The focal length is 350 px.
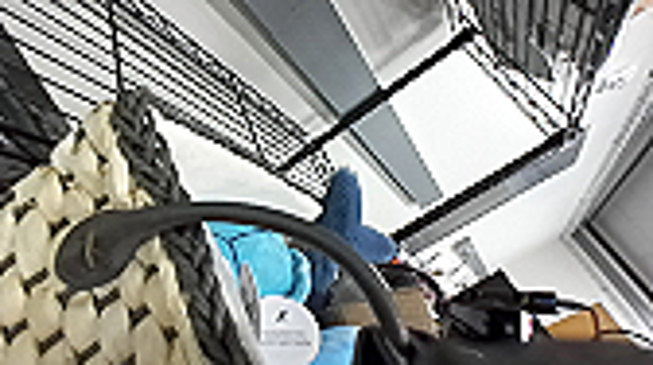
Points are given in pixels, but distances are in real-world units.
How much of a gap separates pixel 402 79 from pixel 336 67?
0.603ft

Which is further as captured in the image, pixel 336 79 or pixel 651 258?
pixel 651 258

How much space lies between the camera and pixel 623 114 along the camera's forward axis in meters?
1.799

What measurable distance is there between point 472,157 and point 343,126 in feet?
2.645

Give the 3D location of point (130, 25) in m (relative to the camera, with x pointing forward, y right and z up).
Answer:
(0.543, -0.301, 0.263)

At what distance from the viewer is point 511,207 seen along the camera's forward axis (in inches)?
95.76

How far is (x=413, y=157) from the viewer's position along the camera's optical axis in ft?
3.950

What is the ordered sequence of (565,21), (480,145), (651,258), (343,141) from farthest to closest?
(651,258) → (480,145) → (343,141) → (565,21)

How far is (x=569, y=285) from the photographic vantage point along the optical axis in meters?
3.821

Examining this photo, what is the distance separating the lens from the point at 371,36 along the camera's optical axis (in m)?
0.778

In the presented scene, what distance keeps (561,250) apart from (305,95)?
433.4cm

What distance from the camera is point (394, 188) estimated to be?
1.416m

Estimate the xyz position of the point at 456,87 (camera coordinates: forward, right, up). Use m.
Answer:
(1.017, 0.394, 0.308)

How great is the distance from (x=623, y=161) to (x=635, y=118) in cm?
70.6

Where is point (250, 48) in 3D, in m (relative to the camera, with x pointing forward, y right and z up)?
(0.697, -0.143, 0.289)

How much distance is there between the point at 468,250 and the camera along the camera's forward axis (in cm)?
270.0

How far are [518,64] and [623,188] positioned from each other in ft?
11.330

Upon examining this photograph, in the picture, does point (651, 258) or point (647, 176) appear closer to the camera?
point (647, 176)

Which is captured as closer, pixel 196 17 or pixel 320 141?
pixel 196 17

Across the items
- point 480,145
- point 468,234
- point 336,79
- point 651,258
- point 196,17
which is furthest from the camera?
point 651,258

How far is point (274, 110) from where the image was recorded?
0.817 meters

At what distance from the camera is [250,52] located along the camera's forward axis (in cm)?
70.3

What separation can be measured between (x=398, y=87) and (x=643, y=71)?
54.74 inches
